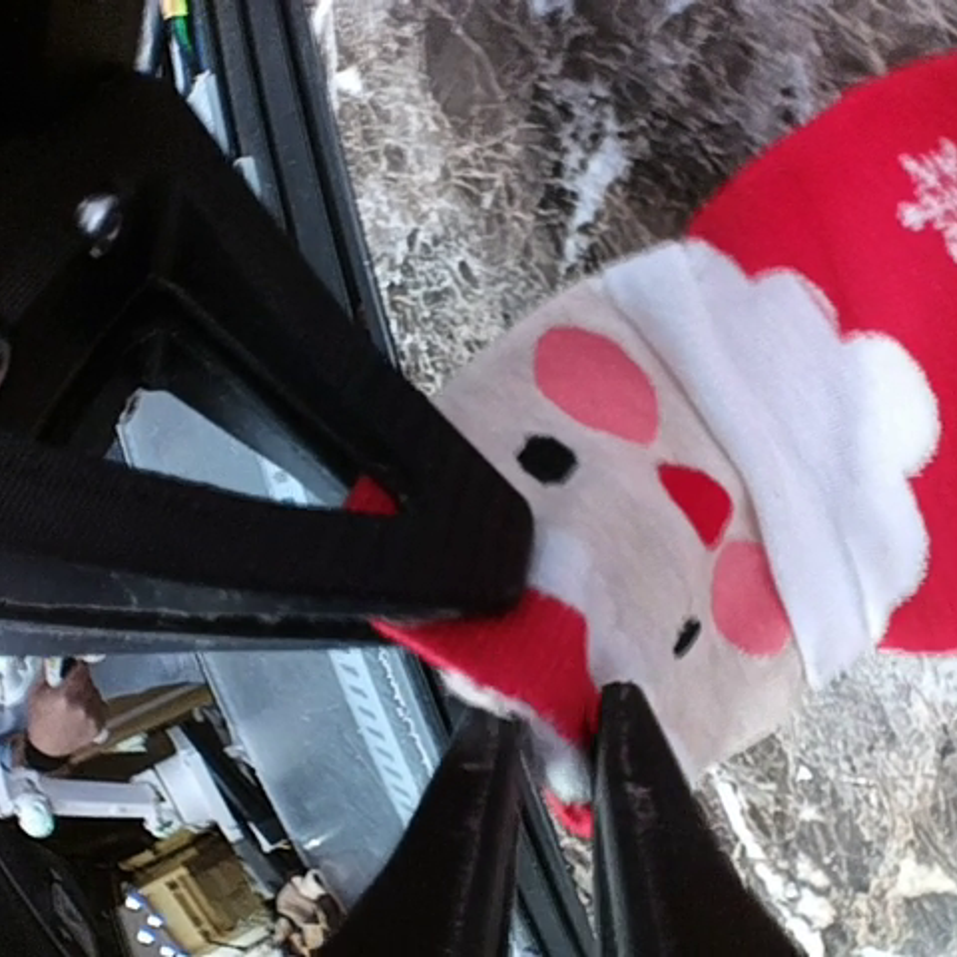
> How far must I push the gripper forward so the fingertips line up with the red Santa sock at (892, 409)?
Approximately 28 millimeters.
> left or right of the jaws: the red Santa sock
Right.
